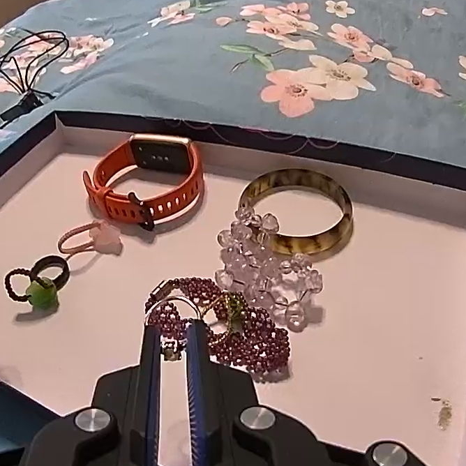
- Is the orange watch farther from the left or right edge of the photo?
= right
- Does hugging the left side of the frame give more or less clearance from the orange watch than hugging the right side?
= less
